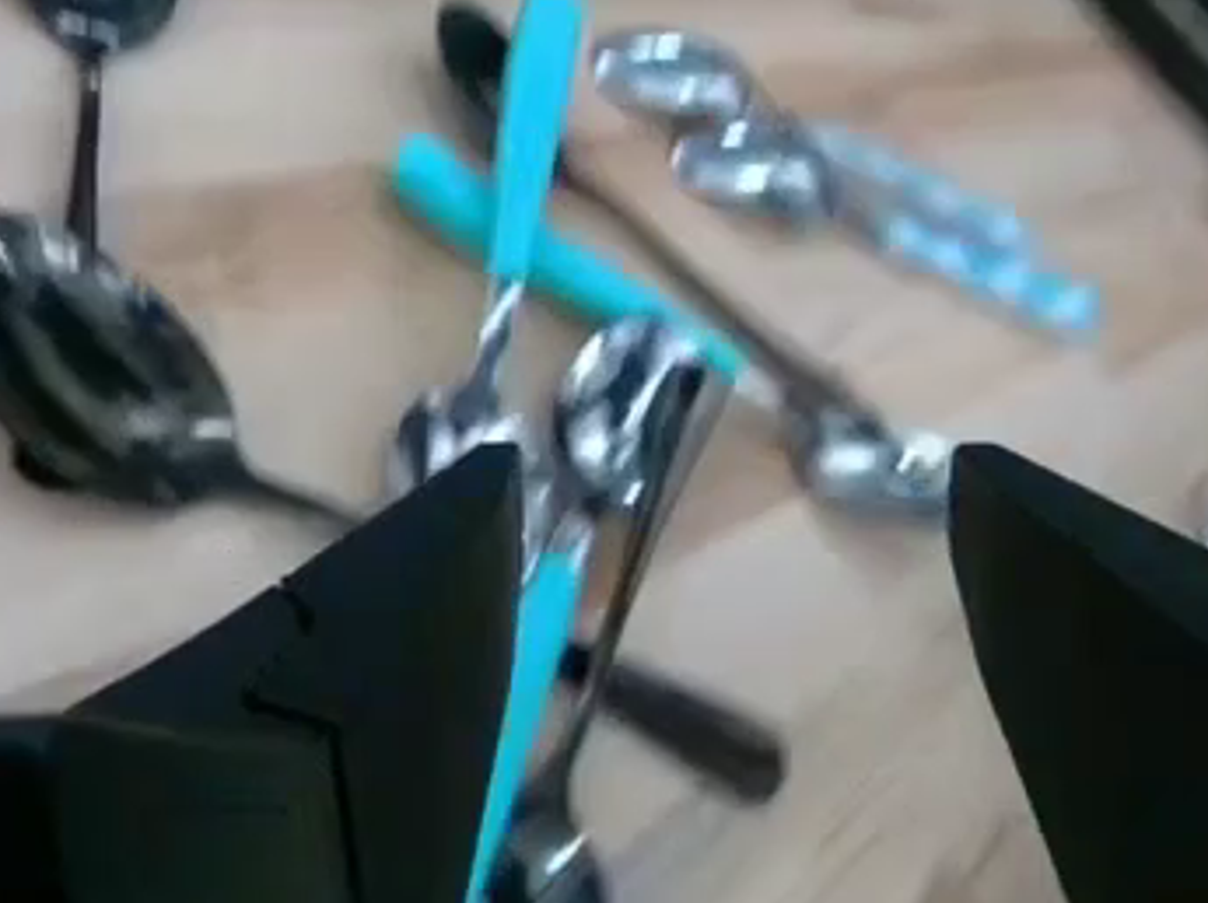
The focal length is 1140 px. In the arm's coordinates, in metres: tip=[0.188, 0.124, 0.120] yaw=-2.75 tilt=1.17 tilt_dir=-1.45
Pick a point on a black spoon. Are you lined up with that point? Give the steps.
Black spoon: at (75, 351)
Going straight down, the gripper lands at: (294, 856)
Gap right in the image ≈ -0.062 m
Gap up in the image ≈ 0.069 m
Image right, in the arm's axes = (cos(yaw), sin(yaw)) = (cos(-2.75), sin(-2.75)) = (-0.924, -0.382)
Image up, in the arm's axes = (-sin(yaw), cos(yaw)) = (0.382, -0.924)
Move = gap right × image right + gap up × image up = -0.062 × (-0.924, -0.382) + 0.069 × (0.382, -0.924) = (0.084, -0.040) m
Goal = tip + move = (0.188, 0.124) + (0.084, -0.040) = (0.272, 0.084) m
Distance to move = √(0.084² + (-0.040)²) = 0.093 m
Lined up (within 0.02 m)? 0.093 ≥ 0.02, so no
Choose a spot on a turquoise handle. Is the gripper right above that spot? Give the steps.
Turquoise handle: at (547, 26)
Going straight down, the gripper lands at: (294, 856)
Gap right in the image ≈ 0.019 m
Gap up in the image ≈ 0.222 m
Image right, in the arm's axes = (cos(yaw), sin(yaw)) = (cos(-2.75), sin(-2.75)) = (-0.924, -0.382)
Image up, in the arm's axes = (-sin(yaw), cos(yaw)) = (0.382, -0.924)
Move = gap right × image right + gap up × image up = 0.019 × (-0.924, -0.382) + 0.222 × (0.382, -0.924) = (0.067, -0.212) m
Goal = tip + move = (0.188, 0.124) + (0.067, -0.212) = (0.255, -0.088) m
Distance to move = √(0.067² + (-0.212)²) = 0.222 m
Lined up (within 0.02 m)? 0.222 ≥ 0.02, so no
